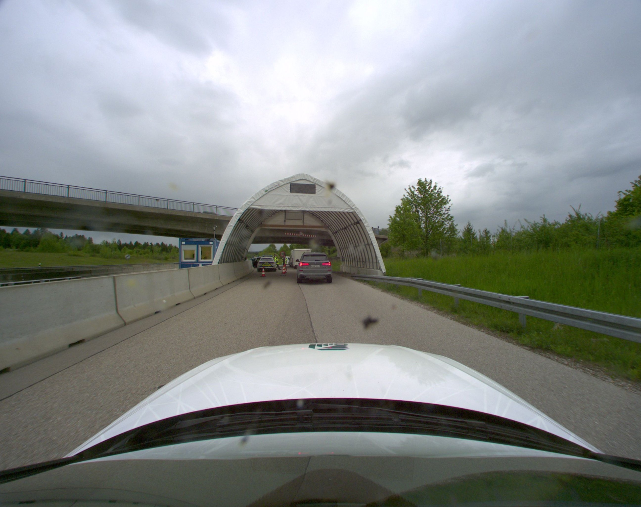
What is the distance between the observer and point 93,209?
2361 centimetres

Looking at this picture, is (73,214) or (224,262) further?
(73,214)

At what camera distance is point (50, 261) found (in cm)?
5678

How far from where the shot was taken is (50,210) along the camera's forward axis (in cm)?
2237

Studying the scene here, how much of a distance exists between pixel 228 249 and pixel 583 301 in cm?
1708

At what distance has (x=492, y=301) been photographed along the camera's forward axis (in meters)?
5.17

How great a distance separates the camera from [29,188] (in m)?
20.4

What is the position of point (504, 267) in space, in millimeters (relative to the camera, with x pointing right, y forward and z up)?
(6695, 8924, -575)

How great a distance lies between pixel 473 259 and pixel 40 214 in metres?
34.6

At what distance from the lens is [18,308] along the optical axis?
11.9 feet

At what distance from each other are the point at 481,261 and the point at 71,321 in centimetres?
1251

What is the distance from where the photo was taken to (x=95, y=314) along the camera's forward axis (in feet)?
16.2

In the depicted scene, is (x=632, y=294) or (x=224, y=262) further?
(x=224, y=262)

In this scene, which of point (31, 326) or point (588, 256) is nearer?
point (31, 326)

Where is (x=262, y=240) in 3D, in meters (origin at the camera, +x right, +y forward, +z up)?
(-10.62, 40.43, 1.94)

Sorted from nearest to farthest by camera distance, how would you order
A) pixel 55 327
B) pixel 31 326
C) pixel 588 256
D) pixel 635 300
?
1. pixel 31 326
2. pixel 55 327
3. pixel 635 300
4. pixel 588 256

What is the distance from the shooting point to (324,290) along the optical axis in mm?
10490

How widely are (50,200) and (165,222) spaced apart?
29.0 ft

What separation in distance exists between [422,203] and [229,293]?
29.5 meters

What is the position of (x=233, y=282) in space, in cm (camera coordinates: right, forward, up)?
(-544, 1428, -179)

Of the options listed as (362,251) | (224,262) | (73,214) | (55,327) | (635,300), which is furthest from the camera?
(73,214)

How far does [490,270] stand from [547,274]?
7.69 ft

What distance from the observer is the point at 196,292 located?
31.0 ft
